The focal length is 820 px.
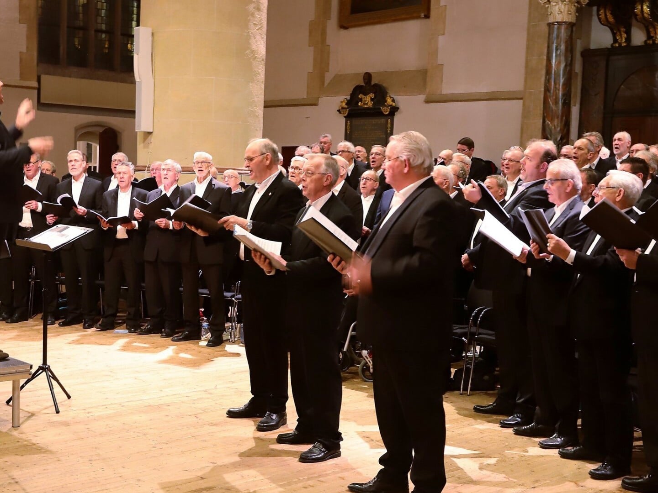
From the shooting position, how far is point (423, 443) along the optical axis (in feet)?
10.8

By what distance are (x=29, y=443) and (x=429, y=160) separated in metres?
2.57

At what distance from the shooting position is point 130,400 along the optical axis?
205 inches

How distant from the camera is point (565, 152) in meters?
7.48

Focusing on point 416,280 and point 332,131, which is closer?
point 416,280

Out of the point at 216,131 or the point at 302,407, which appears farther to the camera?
the point at 216,131

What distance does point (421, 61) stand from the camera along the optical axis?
543 inches

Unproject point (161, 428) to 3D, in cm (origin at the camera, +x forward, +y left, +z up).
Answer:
(462, 95, -103)

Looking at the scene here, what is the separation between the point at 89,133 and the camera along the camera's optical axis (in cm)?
1661

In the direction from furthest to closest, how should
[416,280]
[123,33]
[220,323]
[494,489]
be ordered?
[123,33] > [220,323] > [494,489] > [416,280]

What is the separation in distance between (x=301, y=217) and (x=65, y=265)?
4178 mm

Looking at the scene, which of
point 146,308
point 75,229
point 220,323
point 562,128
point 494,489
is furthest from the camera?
point 562,128

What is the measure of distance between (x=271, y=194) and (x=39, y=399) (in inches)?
80.1

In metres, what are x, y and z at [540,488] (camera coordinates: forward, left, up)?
(3.89, -0.99, -1.13)

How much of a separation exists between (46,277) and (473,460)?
276 centimetres

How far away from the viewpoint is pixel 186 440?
4.42 meters

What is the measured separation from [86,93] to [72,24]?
1.42 metres

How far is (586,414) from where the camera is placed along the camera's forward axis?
429cm

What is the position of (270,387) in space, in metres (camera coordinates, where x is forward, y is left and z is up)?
(4.83, 0.35, -0.83)

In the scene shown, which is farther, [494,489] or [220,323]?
[220,323]

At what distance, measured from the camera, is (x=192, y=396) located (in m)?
5.35

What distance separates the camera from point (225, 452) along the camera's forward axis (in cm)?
425

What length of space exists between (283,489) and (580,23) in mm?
10070
